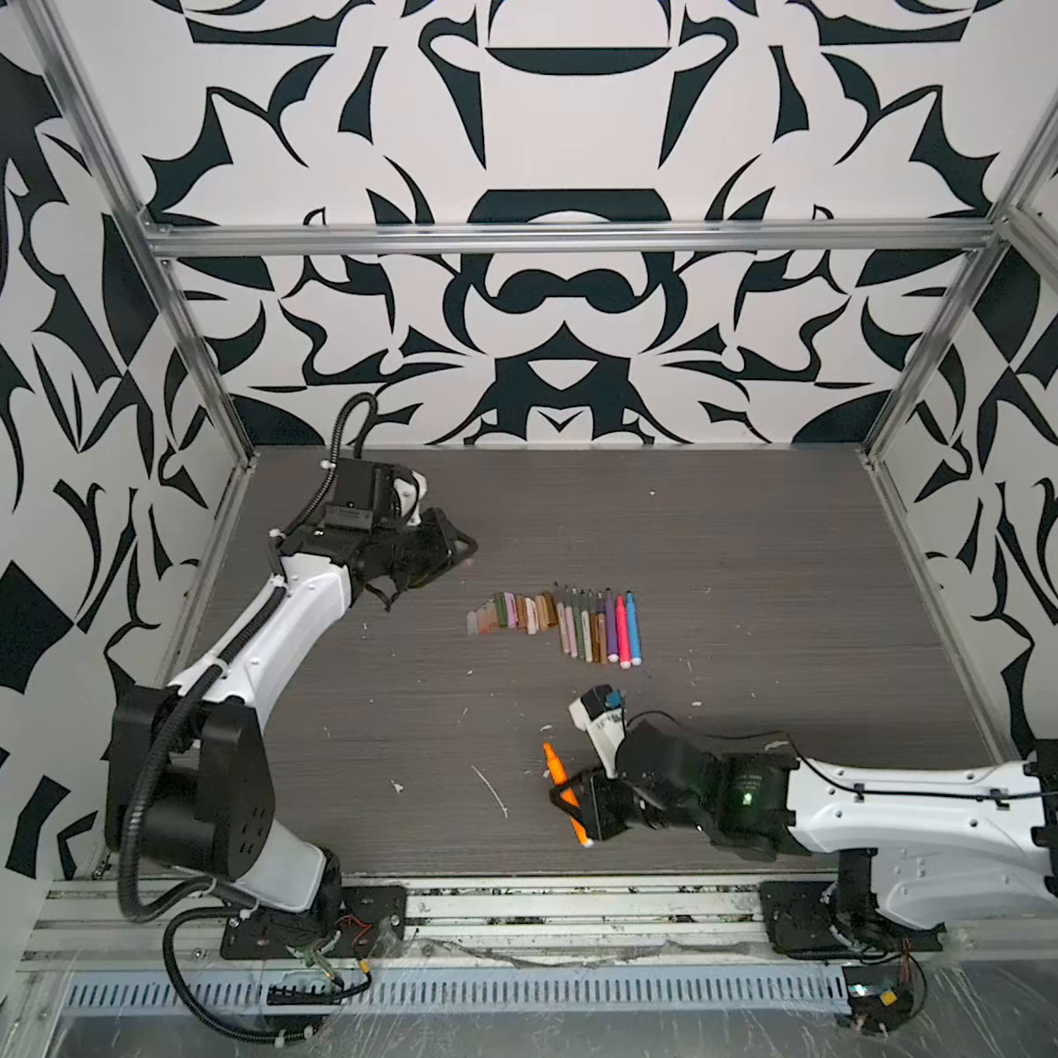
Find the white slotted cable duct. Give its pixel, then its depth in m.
(202, 991), 0.713 m
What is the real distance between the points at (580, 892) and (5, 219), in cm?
98.8
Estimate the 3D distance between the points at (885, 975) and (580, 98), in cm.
106.9
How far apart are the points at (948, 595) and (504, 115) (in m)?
0.980
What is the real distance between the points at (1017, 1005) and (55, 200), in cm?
139.8
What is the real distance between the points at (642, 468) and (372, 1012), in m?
0.910
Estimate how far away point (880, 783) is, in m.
0.524
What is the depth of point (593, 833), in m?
0.664
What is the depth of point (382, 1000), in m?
0.708
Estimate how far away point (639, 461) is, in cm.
126.6
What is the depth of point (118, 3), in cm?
75.3
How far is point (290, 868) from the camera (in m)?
0.605
